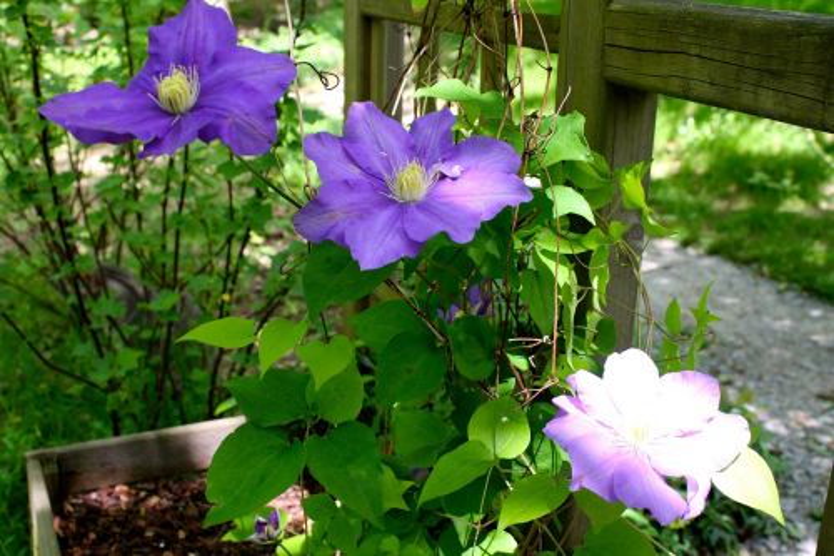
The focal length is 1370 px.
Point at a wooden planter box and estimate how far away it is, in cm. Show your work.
Position in the image: (114, 468)
Endpoints: (29, 500), (242, 419)
Size in pixels = sqrt((242 - 29)**2 + (500 - 419)**2) = 228 px
Physical size ~ 29.2 cm
Distance = focal length * physical size / size in pixels = 1370 * 29.2 / 228 = 175.5 cm
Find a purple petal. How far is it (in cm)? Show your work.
Position in the image: (107, 114)
Endpoints: (40, 109), (170, 121)
Size in pixels = sqrt((170 - 40)**2 + (121 - 109)**2) = 131 px
Physical size ~ 8.3 cm
Distance = focal length * physical size / size in pixels = 1370 * 8.3 / 131 = 86.8 cm
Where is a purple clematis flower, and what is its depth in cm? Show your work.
Position in the image: (404, 184)
Endpoints: (296, 216), (516, 174)
Size in pixels = sqrt((516 - 296)**2 + (216 - 174)**2) = 224 px
Physical size ~ 14.0 cm
Distance = focal length * physical size / size in pixels = 1370 * 14.0 / 224 = 85.6 cm
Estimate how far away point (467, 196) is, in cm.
84.3
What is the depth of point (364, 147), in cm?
88.6
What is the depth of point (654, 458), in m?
0.80
